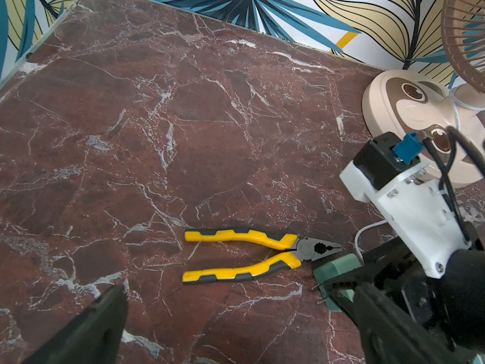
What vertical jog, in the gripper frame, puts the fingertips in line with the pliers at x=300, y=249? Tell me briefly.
It's 0.112 m down in the gripper's frame.
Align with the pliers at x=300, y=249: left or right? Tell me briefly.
Right.
